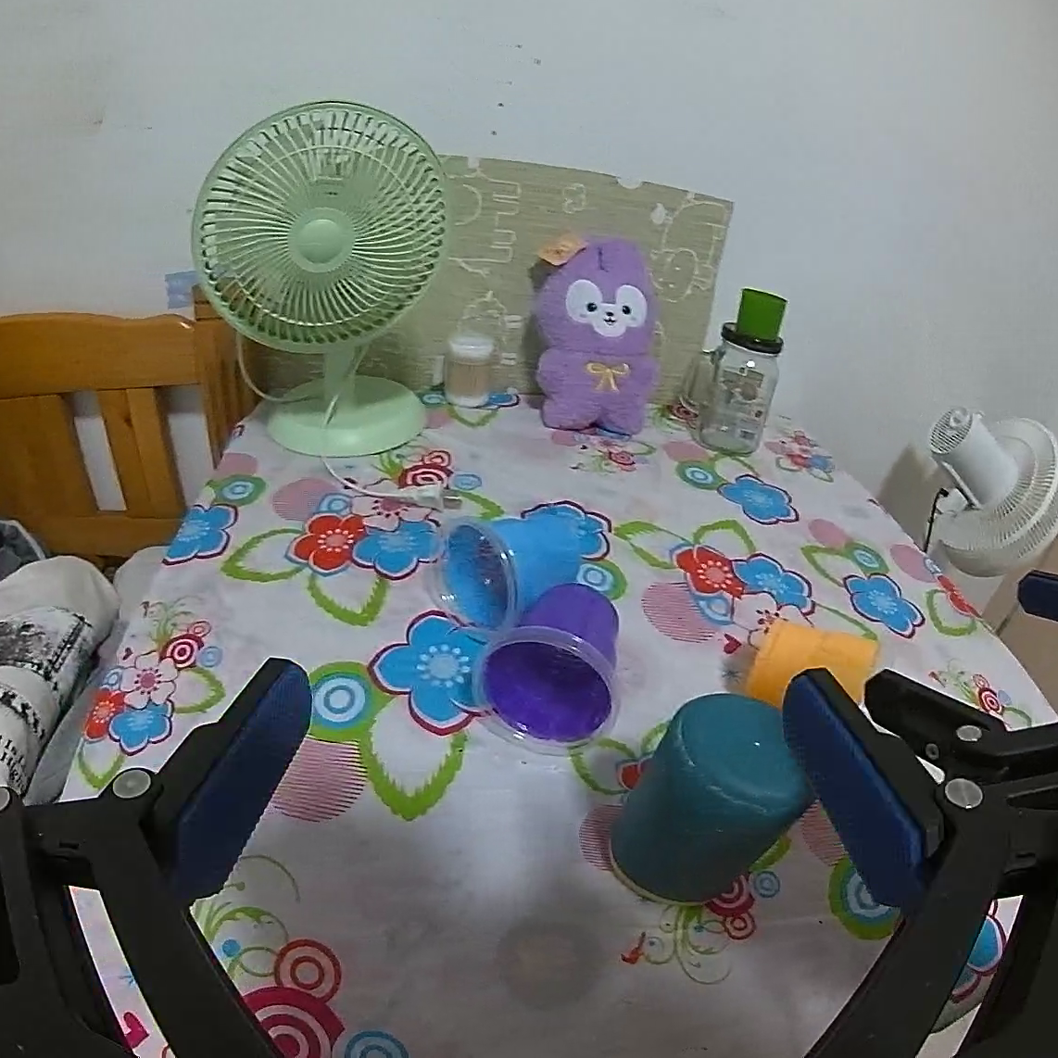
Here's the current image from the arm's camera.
Input: If the purple plush toy @ (596, 307) were exchanged with the white fan @ (1013, 474), would the purple plush toy @ (596, 307) have to travel leftward in the camera's view?
[A] no
[B] yes
Output: A
Input: Is it false or true that the white fan @ (1013, 474) lies on the side of the purple plush toy @ (596, 307) opposite the left?
[A] false
[B] true
Output: B
Input: Ranked by vertical place in the image, with rank 1 nearest the top edge, which of the purple cup @ (545, 684) or the white fan @ (1013, 474) has the higher-numbered rank?
[A] the white fan
[B] the purple cup
Output: B
Input: If y grows downward from the top of the photo, does the purple plush toy @ (596, 307) have a bigger y than the purple cup @ (545, 684)?
[A] no
[B] yes
Output: A
